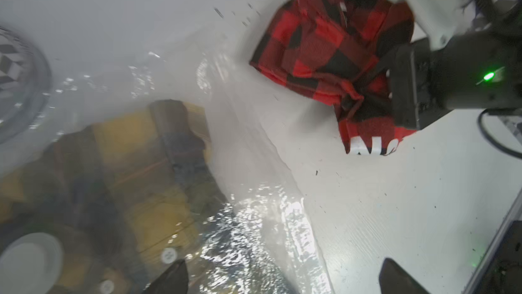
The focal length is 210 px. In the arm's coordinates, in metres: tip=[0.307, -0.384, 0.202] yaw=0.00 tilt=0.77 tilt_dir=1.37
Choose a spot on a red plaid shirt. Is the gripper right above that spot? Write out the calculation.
Red plaid shirt: at (332, 31)
Where the gripper would land: (241, 225)
Error right in the image ≈ 0.103 m
Error up in the image ≈ 0.212 m
Image right, in the arm's axes = (cos(yaw), sin(yaw)) = (cos(0.00), sin(0.00)) = (1.000, 0.000)
Image up, in the arm's axes = (-sin(yaw), cos(yaw)) = (0.000, 1.000)
Move = error right × image right + error up × image up = 0.103 × (1.000, 0.000) + 0.212 × (0.000, 1.000) = (0.103, 0.212) m
Goal = tip + move = (0.307, -0.384) + (0.103, 0.212) = (0.410, -0.172) m
Distance to move = √(0.103² + 0.212²) = 0.236 m
Lined up (within 0.02 m)? 0.236 ≥ 0.02, so no
